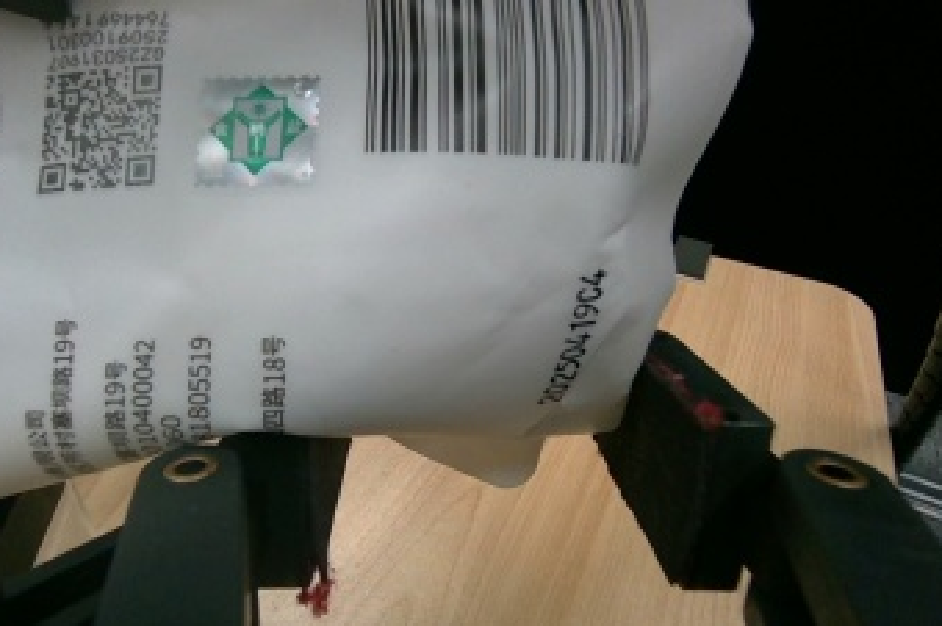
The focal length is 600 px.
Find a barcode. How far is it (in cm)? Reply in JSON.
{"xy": [508, 76], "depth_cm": 6.2}
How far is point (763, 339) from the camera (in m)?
0.288
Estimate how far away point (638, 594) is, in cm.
18.1
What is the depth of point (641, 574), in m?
0.186
